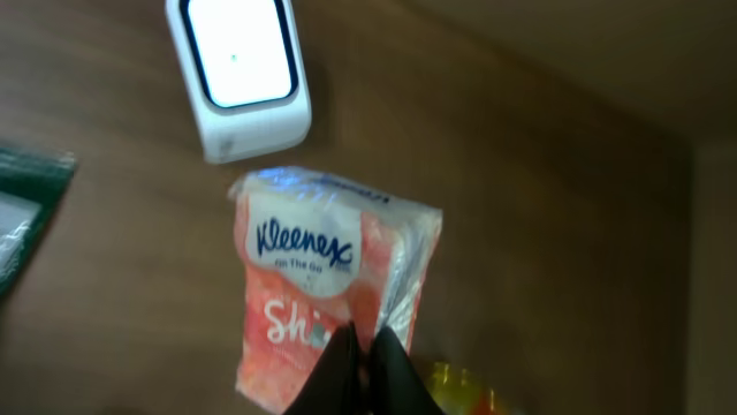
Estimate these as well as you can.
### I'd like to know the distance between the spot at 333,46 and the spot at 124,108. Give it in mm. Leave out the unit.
204

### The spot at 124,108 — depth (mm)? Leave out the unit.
311

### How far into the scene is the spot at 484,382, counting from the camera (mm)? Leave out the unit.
422

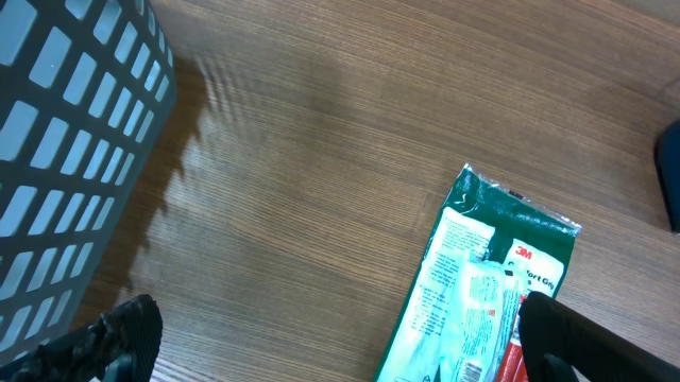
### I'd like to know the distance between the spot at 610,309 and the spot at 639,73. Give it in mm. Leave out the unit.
258

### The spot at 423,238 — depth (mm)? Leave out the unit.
329

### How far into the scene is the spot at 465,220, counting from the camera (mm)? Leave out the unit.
323

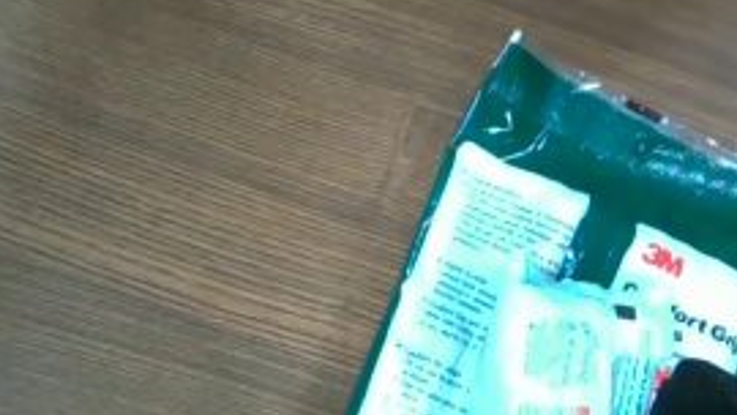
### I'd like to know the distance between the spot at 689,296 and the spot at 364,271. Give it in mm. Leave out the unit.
118

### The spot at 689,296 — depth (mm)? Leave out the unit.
354

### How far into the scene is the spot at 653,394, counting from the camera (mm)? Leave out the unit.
320

